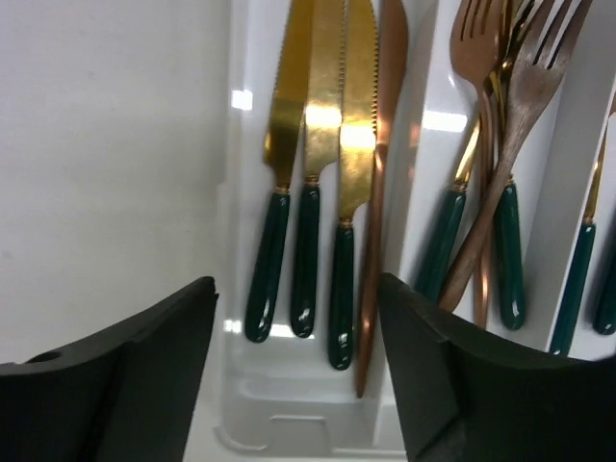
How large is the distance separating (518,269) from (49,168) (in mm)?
248

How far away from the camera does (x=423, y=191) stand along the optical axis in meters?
0.196

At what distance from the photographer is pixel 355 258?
0.202m

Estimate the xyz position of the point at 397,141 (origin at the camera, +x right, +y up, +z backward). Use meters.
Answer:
(0.043, 0.045, -0.186)

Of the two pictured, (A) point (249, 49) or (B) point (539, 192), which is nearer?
(A) point (249, 49)

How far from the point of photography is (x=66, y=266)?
20.3cm

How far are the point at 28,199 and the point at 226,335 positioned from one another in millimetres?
125

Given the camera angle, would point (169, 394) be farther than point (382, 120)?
No

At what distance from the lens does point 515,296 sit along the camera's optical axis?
204 millimetres

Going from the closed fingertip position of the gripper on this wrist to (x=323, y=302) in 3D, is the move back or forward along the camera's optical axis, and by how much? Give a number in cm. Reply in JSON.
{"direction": "forward", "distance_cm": 5.9}

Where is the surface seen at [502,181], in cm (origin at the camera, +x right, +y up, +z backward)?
(9.9, 2.7, -19.4)

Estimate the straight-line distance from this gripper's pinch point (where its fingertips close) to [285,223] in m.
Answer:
0.053

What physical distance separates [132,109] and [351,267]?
0.135m

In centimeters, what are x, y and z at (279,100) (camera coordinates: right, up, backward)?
(-1.5, 6.4, -18.3)

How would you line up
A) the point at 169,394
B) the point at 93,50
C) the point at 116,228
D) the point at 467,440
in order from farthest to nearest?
the point at 116,228
the point at 93,50
the point at 169,394
the point at 467,440

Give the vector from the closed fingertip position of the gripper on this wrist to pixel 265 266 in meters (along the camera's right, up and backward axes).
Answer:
(-0.018, 0.002, -0.049)

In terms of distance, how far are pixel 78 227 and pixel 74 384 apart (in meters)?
0.163

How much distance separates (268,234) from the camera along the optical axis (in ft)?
0.641

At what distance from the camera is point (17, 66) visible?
0.178 m

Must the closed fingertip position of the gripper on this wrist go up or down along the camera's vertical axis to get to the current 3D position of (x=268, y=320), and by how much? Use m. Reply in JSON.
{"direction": "down", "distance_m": 0.027}

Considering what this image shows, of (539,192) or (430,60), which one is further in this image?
(539,192)

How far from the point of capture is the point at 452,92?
0.611 ft

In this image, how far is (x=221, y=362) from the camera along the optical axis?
0.218 meters

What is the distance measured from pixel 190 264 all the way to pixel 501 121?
17.7 cm

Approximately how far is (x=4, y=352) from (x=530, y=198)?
0.995 ft

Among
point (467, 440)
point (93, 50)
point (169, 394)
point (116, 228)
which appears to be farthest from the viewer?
point (116, 228)

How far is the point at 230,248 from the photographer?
0.672 ft
